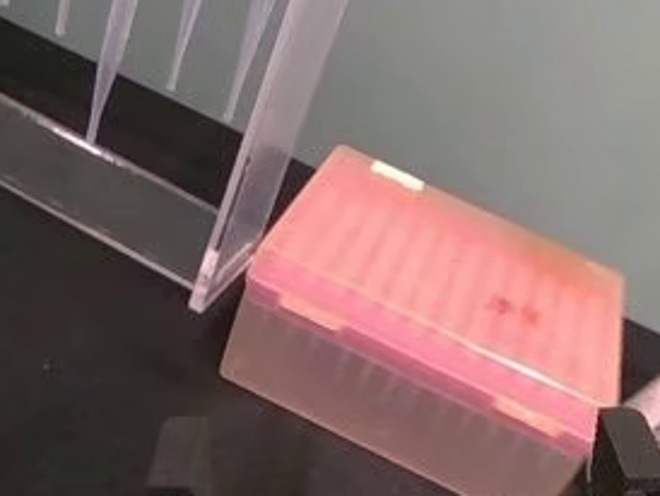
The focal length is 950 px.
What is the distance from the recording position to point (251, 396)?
0.316 metres

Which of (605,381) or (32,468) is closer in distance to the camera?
(32,468)

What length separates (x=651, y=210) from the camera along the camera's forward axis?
71.4cm

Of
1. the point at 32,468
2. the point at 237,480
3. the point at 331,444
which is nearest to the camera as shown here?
the point at 32,468

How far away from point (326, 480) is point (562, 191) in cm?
48.1

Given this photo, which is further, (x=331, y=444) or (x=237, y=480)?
(x=331, y=444)

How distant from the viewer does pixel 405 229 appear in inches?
12.93

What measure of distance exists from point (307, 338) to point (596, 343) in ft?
0.306

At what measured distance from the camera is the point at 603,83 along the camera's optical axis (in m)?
0.674

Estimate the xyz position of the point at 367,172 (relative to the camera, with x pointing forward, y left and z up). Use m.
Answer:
(0.353, -0.014, 0.029)

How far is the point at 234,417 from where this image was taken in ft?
1.006

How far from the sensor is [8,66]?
417 mm

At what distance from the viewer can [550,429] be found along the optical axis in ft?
0.951

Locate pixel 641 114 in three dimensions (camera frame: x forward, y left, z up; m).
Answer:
(0.677, -0.225, 0.097)

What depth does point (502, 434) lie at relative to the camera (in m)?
0.295

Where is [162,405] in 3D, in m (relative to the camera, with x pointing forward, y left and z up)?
(0.300, 0.052, -0.048)

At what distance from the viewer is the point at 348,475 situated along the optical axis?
303mm

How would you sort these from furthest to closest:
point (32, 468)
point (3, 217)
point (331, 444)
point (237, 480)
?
point (3, 217) → point (331, 444) → point (237, 480) → point (32, 468)

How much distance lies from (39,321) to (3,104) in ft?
0.401

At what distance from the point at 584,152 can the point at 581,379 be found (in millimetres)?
445

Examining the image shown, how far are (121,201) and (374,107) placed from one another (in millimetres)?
404

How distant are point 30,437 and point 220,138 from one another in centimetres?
19.3

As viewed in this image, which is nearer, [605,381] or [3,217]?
[605,381]
